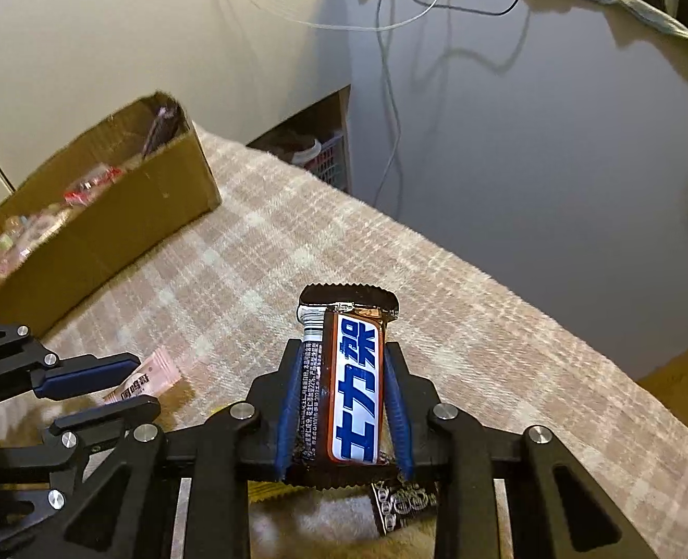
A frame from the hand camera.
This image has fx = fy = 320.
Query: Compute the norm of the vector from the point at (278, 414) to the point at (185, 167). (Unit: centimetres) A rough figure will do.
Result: 16
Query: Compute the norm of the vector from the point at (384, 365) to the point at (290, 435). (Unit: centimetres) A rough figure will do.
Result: 4
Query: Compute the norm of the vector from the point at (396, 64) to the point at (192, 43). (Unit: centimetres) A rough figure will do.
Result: 35
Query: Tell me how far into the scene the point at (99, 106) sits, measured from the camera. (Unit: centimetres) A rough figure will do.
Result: 26
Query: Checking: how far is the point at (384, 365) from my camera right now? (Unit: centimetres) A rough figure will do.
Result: 10
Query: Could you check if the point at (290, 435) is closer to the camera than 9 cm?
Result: Yes.
